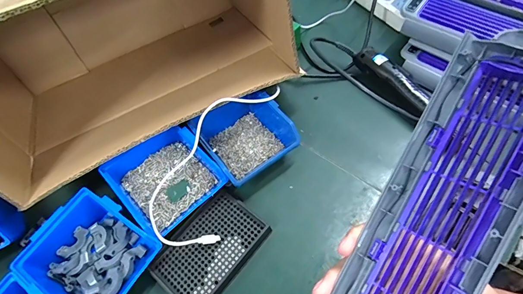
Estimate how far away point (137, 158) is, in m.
0.413
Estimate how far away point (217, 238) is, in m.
0.395
